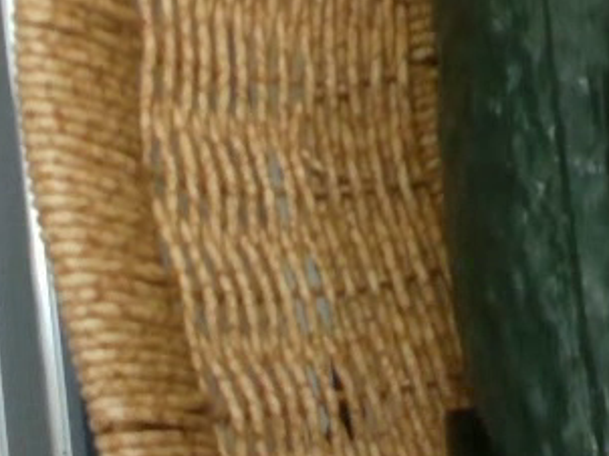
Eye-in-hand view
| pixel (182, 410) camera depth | 20.6 cm |
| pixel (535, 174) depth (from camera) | 15.1 cm |
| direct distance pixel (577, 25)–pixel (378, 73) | 9.4 cm |
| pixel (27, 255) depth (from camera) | 44.4 cm |
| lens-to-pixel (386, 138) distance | 24.3 cm |
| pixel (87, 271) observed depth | 20.5 cm |
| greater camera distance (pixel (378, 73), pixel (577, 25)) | pixel (378, 73) |
